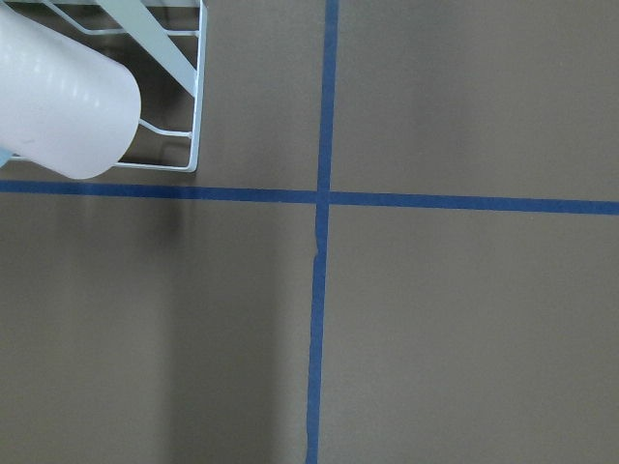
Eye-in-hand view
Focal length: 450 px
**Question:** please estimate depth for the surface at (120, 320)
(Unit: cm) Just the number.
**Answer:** 35.2

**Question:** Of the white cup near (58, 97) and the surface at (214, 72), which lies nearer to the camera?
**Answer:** white cup near (58, 97)

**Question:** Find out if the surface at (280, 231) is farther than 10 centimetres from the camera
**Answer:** yes

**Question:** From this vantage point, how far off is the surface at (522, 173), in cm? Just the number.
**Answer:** 33.6

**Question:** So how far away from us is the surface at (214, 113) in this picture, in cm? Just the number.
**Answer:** 34.8

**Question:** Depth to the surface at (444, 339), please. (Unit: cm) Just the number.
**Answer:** 33.8

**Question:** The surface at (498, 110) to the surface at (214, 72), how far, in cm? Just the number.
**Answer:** 21.9

